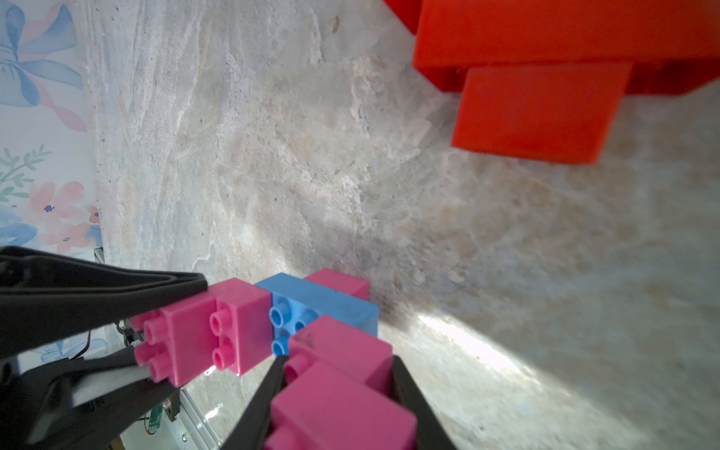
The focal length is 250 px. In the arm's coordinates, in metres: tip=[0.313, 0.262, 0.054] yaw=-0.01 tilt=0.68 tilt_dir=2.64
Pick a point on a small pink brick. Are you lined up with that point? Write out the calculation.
Small pink brick: at (353, 286)
Where the gripper would land if it went straight down: (393, 320)
Gap right in the picture ≈ -0.017 m
Gap up in the picture ≈ 0.017 m
Picture right, in the arm's axes = (cos(yaw), sin(yaw)) = (cos(-0.01), sin(-0.01)) = (1.000, -0.010)
Picture up, in the arm's axes = (-sin(yaw), cos(yaw)) = (0.010, 1.000)
Move = gap right * picture right + gap up * picture up = -0.017 * (1.000, -0.010) + 0.017 * (0.010, 1.000) = (-0.017, 0.017) m
Goal = tip + move = (0.313, 0.262) + (-0.017, 0.017) = (0.296, 0.279) m
Distance to move = sqrt((-0.017)^2 + 0.017^2) = 0.024 m
Lined up (within 0.02 m)? 0.024 >= 0.02, so no
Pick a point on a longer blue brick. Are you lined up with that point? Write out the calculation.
Longer blue brick: at (303, 300)
Where the gripper would land if it went straight down: (393, 320)
Gap right in the picture ≈ -0.027 m
Gap up in the picture ≈ 0.017 m
Picture right, in the arm's axes = (cos(yaw), sin(yaw)) = (cos(-0.01), sin(-0.01)) = (1.000, -0.010)
Picture up, in the arm's axes = (-sin(yaw), cos(yaw)) = (0.010, 1.000)
Move = gap right * picture right + gap up * picture up = -0.027 * (1.000, -0.010) + 0.017 * (0.010, 1.000) = (-0.027, 0.017) m
Goal = tip + move = (0.313, 0.262) + (-0.027, 0.017) = (0.286, 0.279) m
Distance to move = sqrt((-0.027)^2 + 0.017^2) = 0.032 m
Lined up (within 0.02 m)? 0.032 >= 0.02, so no
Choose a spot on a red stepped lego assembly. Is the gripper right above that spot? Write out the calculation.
Red stepped lego assembly: at (543, 64)
Where the gripper would land if it went straight down: (393, 320)
Gap right in the picture ≈ 0.050 m
Gap up in the picture ≈ 0.091 m
Picture right, in the arm's axes = (cos(yaw), sin(yaw)) = (cos(-0.01), sin(-0.01)) = (1.000, -0.010)
Picture up, in the arm's axes = (-sin(yaw), cos(yaw)) = (0.010, 1.000)
Move = gap right * picture right + gap up * picture up = 0.050 * (1.000, -0.010) + 0.091 * (0.010, 1.000) = (0.051, 0.090) m
Goal = tip + move = (0.313, 0.262) + (0.051, 0.090) = (0.364, 0.352) m
Distance to move = sqrt(0.051^2 + 0.090^2) = 0.103 m
Lined up (within 0.02 m)? 0.103 >= 0.02, so no
